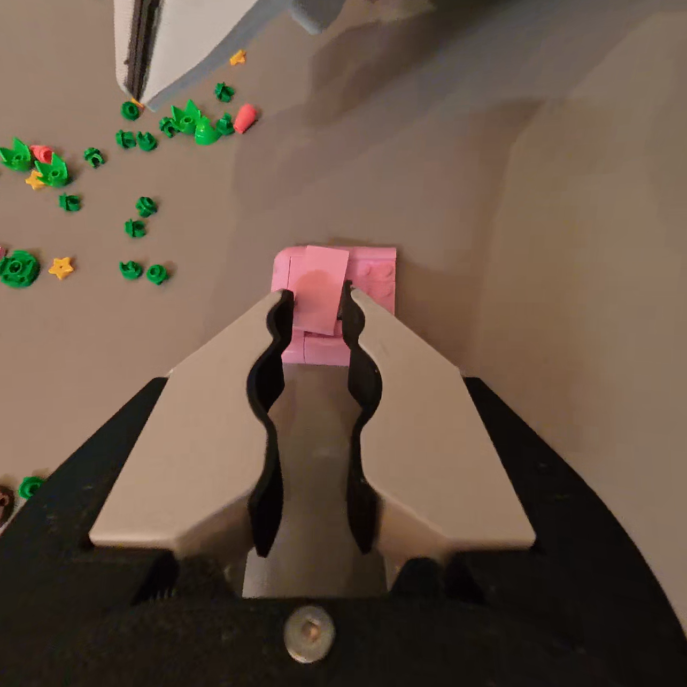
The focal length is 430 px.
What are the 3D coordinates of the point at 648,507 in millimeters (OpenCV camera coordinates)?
(97, 52, 145)

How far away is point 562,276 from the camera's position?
170 mm

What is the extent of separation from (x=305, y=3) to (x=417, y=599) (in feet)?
0.462

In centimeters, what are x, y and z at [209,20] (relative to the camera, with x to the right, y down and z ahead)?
(-3.0, -7.1, 9.2)

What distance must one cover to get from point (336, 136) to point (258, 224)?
0.180 feet

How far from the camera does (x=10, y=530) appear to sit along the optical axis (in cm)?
6.2

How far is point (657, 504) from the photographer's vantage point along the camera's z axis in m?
0.146

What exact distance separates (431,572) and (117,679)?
1.56 inches

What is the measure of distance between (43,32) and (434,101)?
210 millimetres

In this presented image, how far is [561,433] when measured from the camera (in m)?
0.153

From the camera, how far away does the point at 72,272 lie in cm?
17.6

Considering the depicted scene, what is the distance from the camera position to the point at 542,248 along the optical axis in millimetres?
173

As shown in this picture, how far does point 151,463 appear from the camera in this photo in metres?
0.074

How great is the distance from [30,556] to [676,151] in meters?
0.244

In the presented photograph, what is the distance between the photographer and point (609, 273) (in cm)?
16.9

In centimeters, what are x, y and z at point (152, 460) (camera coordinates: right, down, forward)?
(-3.4, 2.1, 7.4)

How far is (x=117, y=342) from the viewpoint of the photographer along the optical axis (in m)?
0.167
